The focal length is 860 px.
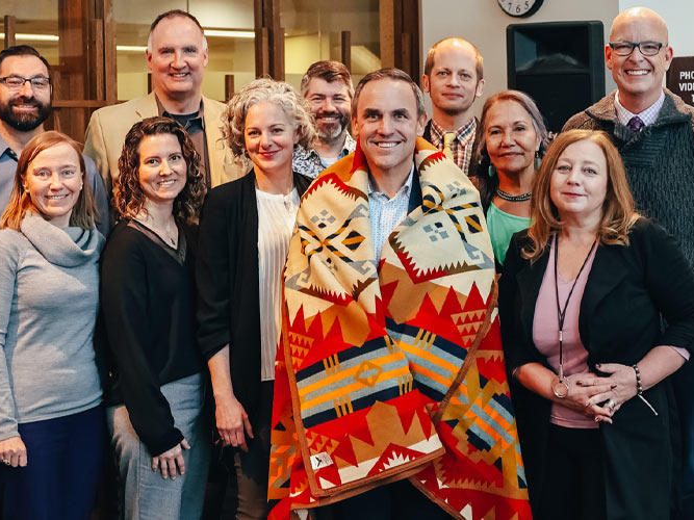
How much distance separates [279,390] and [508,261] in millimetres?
732

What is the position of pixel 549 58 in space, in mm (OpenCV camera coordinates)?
(966, -958, 4064)

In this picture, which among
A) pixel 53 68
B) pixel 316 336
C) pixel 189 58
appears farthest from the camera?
pixel 53 68

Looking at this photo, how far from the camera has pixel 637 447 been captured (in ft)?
7.19

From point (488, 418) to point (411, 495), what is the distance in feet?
0.92

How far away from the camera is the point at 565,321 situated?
223cm

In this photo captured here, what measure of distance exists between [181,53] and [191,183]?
675mm

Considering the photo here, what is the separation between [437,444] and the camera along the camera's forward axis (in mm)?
2106

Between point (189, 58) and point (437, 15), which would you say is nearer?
point (189, 58)

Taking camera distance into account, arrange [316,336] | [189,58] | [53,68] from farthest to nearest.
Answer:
[53,68] > [189,58] > [316,336]

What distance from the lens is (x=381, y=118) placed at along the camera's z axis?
2220mm

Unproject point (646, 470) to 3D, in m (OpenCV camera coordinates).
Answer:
(0.77, 0.54, 2.18)

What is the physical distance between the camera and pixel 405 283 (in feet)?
7.11

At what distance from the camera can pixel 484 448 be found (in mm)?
2188

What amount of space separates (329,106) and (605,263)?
1.29 m

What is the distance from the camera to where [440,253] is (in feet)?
7.17

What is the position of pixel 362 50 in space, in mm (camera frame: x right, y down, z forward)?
(99, -1328, 5425)

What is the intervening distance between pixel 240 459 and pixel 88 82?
10.3 feet

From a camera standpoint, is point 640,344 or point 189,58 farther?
point 189,58

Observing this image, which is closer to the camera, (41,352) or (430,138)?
(41,352)

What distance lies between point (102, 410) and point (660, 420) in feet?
5.13

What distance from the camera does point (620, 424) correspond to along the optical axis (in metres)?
2.20

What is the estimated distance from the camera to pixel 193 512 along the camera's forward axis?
2.53 metres
